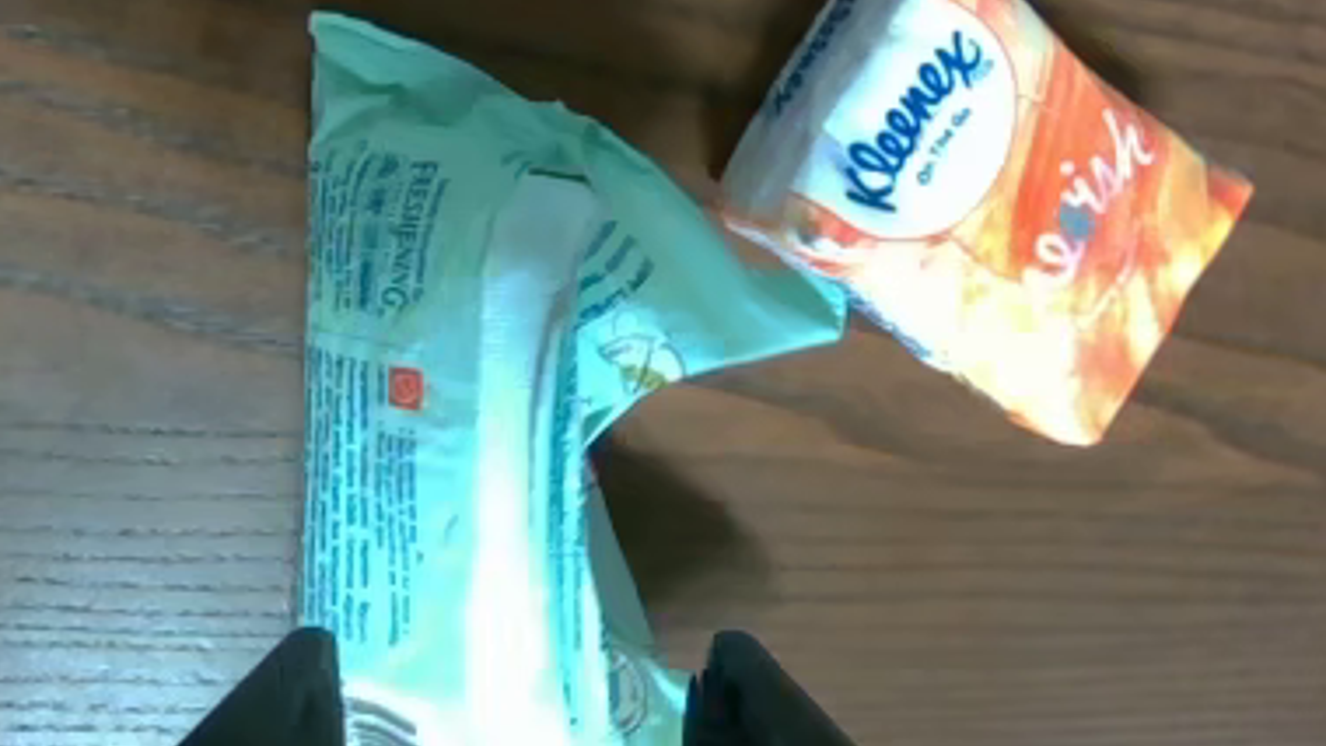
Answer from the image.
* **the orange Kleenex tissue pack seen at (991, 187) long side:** 0.073 m
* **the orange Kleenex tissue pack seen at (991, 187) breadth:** 0.049 m
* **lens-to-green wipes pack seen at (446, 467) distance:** 0.140 m
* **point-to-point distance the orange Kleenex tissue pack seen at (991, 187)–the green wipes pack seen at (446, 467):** 0.090 m
